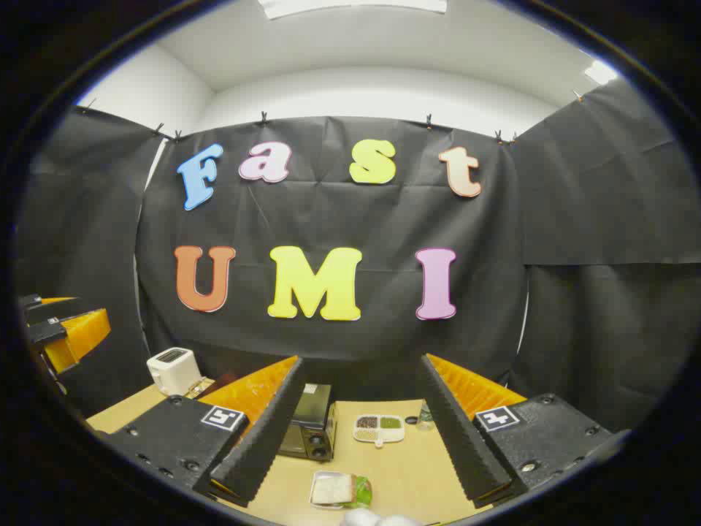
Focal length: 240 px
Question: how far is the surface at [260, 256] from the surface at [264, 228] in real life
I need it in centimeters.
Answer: I'd say 11.7 centimeters.

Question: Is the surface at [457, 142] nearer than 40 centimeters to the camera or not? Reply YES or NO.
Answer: NO.

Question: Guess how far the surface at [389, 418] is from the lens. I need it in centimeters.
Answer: 56.8 centimeters or so.

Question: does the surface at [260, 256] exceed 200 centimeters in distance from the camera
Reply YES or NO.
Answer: NO.

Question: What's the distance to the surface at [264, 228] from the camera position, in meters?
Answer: About 0.797 meters.

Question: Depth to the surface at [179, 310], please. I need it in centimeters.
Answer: That's 74.0 centimeters.

